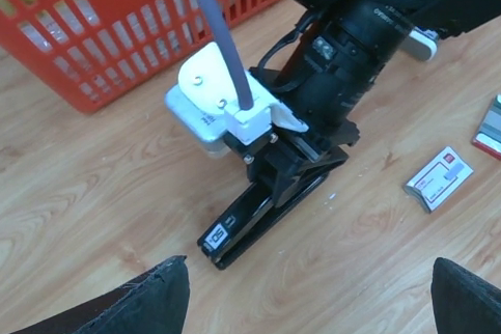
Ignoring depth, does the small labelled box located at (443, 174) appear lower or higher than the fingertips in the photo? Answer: higher
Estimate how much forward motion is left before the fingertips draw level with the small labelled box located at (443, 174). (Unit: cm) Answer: 24.9 centimeters
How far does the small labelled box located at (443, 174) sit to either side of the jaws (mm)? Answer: right 138 millimeters
